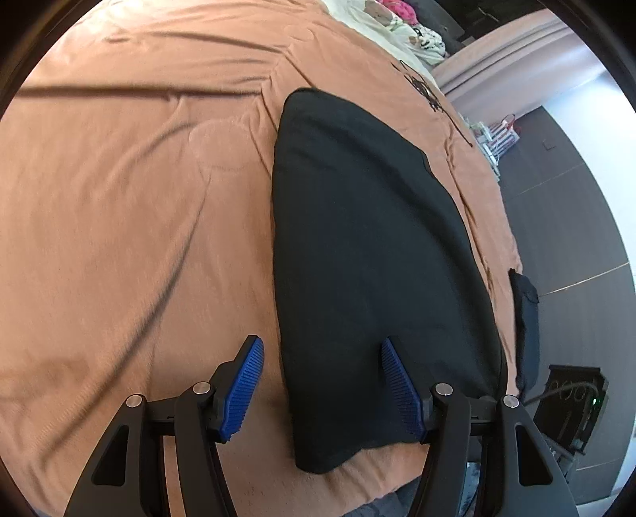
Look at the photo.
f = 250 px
Operator: Tell me how far into the scene the dark small cloth seen at (526, 330) sits, measured from the camera.
Robot: about 15.3 in
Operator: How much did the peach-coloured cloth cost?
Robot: Can't tell from the photo
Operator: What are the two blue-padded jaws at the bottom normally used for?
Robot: Gripping and picking up objects
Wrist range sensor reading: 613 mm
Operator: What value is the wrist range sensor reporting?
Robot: 613 mm
Operator: how far the spot at (314, 124) from the dark small cloth seen at (526, 330)
Robot: about 22.6 in
Operator: What distance is there between the point seen at (357, 247) and the orange bedspread seen at (119, 238)?
Robot: about 4.7 in
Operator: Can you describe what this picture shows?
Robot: A black gripper with blue pads is held over a folded black cloth lying on a wrinkled peach-coloured cover, with a grey tiled floor off to the right.
